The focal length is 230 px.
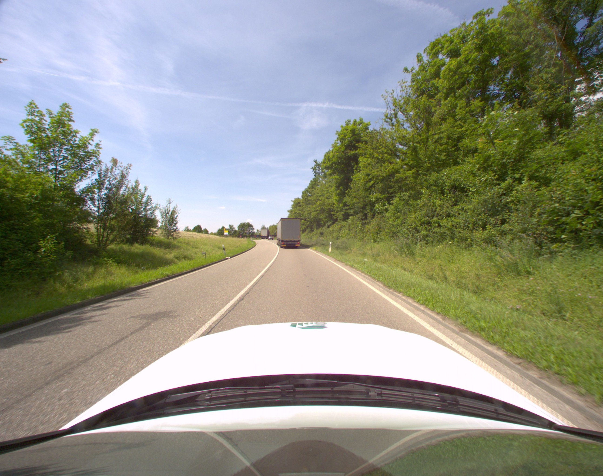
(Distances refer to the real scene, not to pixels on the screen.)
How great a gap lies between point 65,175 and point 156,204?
19.7ft

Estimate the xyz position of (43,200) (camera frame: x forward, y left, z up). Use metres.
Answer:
(9.52, 11.07, 1.51)

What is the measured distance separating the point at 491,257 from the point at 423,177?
6.67m

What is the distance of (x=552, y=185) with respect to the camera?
19.0 ft

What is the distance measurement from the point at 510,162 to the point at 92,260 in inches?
682

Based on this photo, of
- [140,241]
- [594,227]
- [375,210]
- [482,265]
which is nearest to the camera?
[594,227]

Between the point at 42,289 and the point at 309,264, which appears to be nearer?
the point at 42,289

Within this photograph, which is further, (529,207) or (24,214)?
(24,214)

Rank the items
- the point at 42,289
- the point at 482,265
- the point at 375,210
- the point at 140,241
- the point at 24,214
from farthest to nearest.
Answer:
the point at 375,210 → the point at 140,241 → the point at 24,214 → the point at 42,289 → the point at 482,265

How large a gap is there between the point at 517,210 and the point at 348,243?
47.4 ft

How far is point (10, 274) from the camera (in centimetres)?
683

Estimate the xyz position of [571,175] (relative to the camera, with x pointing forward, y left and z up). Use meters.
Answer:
(4.37, -5.15, 1.18)

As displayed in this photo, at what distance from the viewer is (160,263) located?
12.9m

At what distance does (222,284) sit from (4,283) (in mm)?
6176

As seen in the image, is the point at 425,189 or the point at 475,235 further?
the point at 425,189

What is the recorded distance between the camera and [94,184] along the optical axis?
11600mm

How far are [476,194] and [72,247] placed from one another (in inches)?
661

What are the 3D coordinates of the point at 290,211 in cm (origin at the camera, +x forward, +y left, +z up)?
(7430, 501, 819)

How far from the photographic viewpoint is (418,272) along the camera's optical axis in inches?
331

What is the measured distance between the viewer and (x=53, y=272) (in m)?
8.29

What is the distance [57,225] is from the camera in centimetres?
933

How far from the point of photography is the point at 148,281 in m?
8.05

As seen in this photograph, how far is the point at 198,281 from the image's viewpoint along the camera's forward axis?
8.39 m
